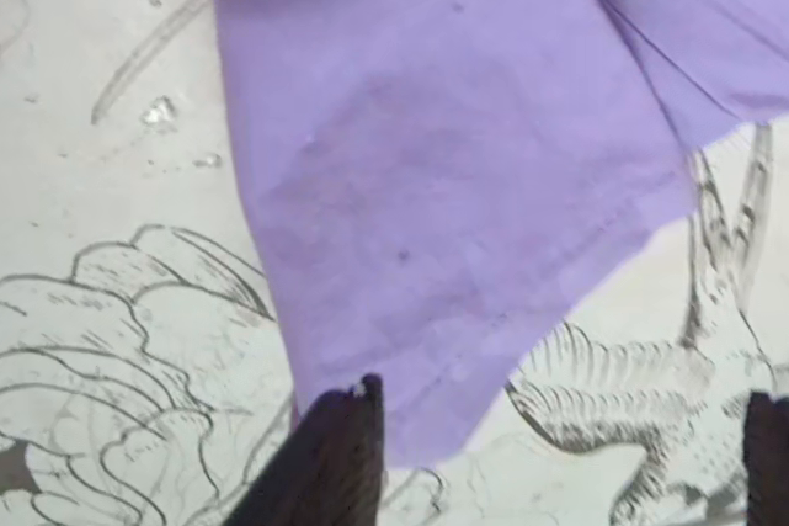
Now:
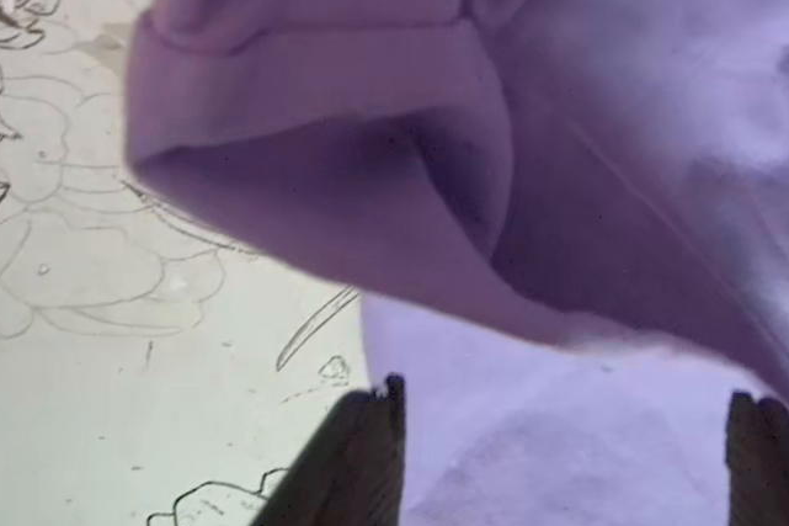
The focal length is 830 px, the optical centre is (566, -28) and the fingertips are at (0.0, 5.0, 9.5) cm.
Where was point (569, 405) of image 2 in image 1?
[420, 62]
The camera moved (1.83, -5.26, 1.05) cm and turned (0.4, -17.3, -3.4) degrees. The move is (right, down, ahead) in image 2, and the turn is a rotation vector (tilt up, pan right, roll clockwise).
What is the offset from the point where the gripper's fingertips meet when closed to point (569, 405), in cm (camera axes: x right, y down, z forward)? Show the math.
Match in image 1: (420, 62)
Lens distortion: small
Without the rotation = (420, 62) rotated by (-0.4, 17.3, 3.4) degrees = (667, 66)
Shift in y = 66 - 405 = -339 px
Pixels from centre = 66 - (-28) = 94 px
Depth = (focal length * move down - pixels from centre * move ahead) / shift = (830 * (-5.26) - 94 * 1.05) / (-339) = (-4365.8 - 98.7) / (-339) = -4464.5 / (-339) = 13.2 cm
Right of the camera ~ 0.1 cm
Down from the camera ~ 6.5 cm
Offset = (right, down, depth) - fingertips = (0.1, 6.5, 13.2) - (0.0, 5.0, 9.5) = (0.1, 1.5, 3.7) cm
Between the fingers? no
